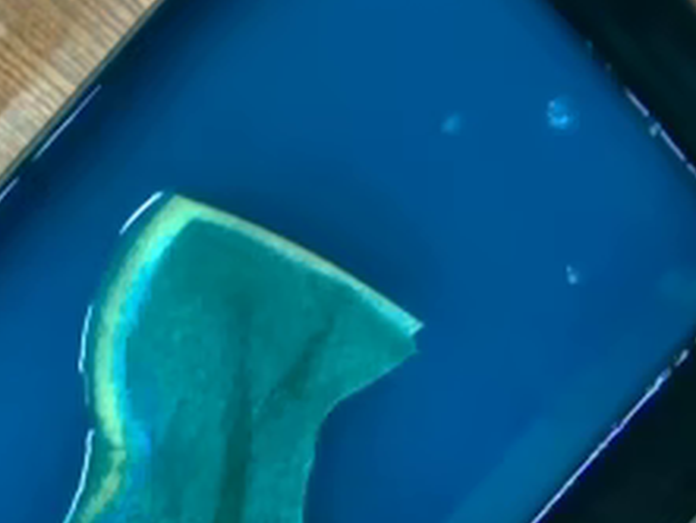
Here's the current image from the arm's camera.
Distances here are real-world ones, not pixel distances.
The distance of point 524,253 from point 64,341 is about 0.12 m.
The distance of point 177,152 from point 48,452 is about 0.08 m.
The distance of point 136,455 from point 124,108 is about 0.08 m.
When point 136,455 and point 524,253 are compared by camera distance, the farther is point 524,253.
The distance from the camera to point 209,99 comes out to 0.24 m.
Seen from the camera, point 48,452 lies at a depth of 0.24 m.
